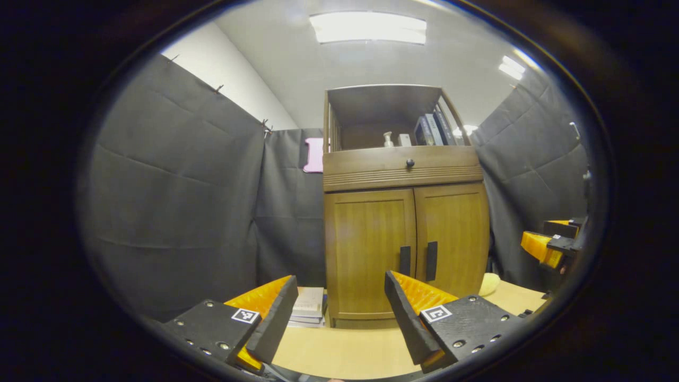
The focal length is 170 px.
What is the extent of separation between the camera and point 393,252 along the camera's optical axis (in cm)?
48.2

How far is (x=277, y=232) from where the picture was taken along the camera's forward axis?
1.048 m

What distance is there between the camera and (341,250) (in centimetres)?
51.1

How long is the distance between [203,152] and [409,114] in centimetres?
126.1

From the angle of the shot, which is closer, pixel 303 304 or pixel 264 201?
pixel 303 304

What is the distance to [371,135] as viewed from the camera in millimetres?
981

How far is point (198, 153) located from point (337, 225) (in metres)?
0.903

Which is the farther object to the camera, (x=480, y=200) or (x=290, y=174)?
(x=290, y=174)

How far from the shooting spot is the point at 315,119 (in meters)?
2.849

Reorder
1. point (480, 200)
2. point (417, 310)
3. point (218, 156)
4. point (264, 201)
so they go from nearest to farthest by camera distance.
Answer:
point (417, 310), point (480, 200), point (218, 156), point (264, 201)

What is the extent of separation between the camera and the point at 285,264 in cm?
99.5

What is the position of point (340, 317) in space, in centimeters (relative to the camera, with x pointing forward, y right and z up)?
(45.2, 0.9, -50.4)

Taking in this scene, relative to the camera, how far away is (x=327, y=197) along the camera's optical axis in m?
0.559

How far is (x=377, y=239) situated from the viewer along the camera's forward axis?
0.501 metres

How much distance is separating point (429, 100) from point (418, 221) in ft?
2.529

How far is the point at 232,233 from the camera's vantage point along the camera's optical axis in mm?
828

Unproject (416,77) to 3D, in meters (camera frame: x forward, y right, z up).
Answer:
(1.676, 1.115, 1.872)

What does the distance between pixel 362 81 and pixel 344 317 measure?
2.790 m

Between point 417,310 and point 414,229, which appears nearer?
point 417,310

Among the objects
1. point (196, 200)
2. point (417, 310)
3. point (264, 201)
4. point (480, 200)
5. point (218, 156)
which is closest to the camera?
point (417, 310)

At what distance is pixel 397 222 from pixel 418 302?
0.441 meters

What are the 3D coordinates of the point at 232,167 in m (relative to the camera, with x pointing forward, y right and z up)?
(0.955, -0.701, 0.192)

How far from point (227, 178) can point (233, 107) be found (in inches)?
27.88
